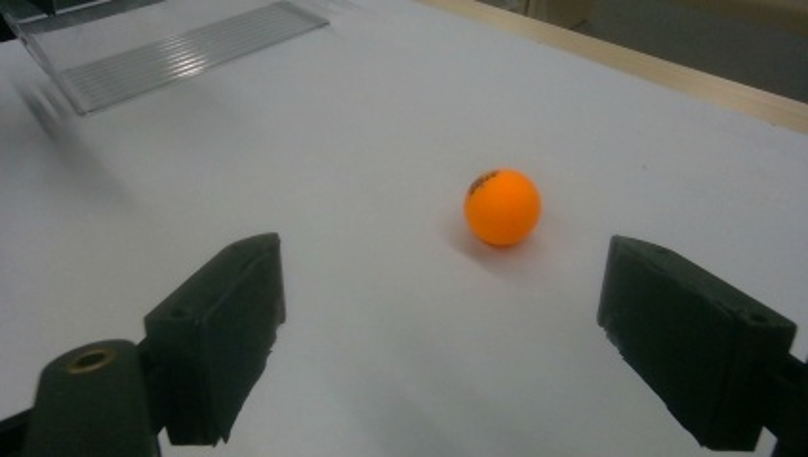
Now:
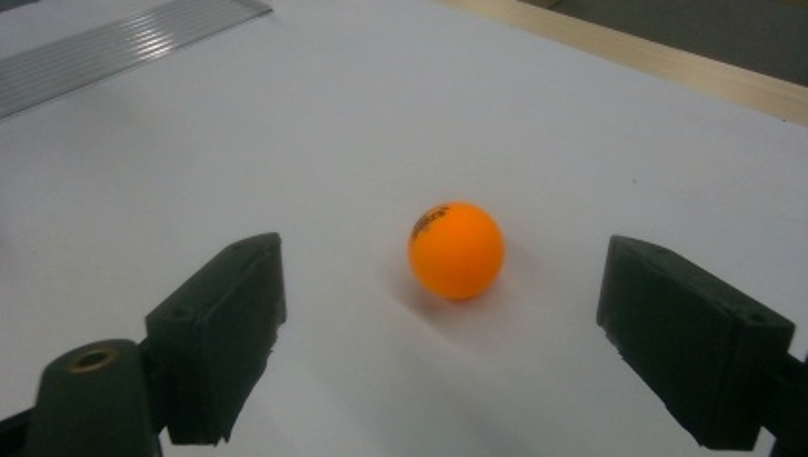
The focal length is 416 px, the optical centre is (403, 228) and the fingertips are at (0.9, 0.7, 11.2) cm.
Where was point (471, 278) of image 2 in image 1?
[515, 226]
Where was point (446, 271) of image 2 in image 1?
[495, 221]
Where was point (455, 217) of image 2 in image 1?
[504, 179]
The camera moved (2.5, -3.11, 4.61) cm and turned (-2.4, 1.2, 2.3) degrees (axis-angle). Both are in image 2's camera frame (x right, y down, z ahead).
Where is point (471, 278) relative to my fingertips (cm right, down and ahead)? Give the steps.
Match in image 1: (515, 226)
Lens distortion: small
Without the rotation = (515, 226) rotated by (2.4, -1.2, -2.3) degrees = (505, 204)
Parallax in y = 204 − 278 = -74 px
Pixels from centre = 204 − 228 = -24 px
Depth = (focal length × move down − pixels from centre × move ahead) / parallax = (416 × (-3.11) − (-24) × 4.61) / (-74) = (-1293.76 − (-110.64)) / (-74) = -1183.12 / (-74) = 16.0 cm
Right of the camera = (x − centre x) × depth / focal length = (471 − 403) × 16.0 / 416 = 2.6 cm
Down from the camera = (y − centre y) × depth / focal length = (278 − 228) × 16.0 / 416 = 1.9 cm
Offset = (right, down, depth) − fingertips = (2.6, 1.9, 16.0) − (0.9, 0.7, 11.2) = (1.7, 1.2, 4.8) cm
Between the fingers? no
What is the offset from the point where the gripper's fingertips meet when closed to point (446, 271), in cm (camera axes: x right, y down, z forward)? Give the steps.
Match in image 1: (495, 221)
Lens distortion: small
Without the rotation = (495, 221) rotated by (2.4, -1.2, -2.3) degrees = (485, 200)
Parallax in y = 200 − 271 = -71 px
Pixels from centre = 200 − 228 = -28 px
Depth = (focal length × move down − pixels from centre × move ahead) / parallax = (416 × (-3.11) − (-28) × 4.61) / (-71) = (-1293.76 − (-129.08)) / (-71) = -1164.68 / (-71) = 16.4 cm
Right of the camera = (x − centre x) × depth / focal length = (446 − 403) × 16.4 / 416 = 1.7 cm
Down from the camera = (y − centre y) × depth / focal length = (271 − 228) × 16.4 / 416 = 1.7 cm
Offset = (right, down, depth) − fingertips = (1.7, 1.7, 16.4) − (0.9, 0.7, 11.2) = (0.8, 1.0, 5.2) cm
Between the fingers? no
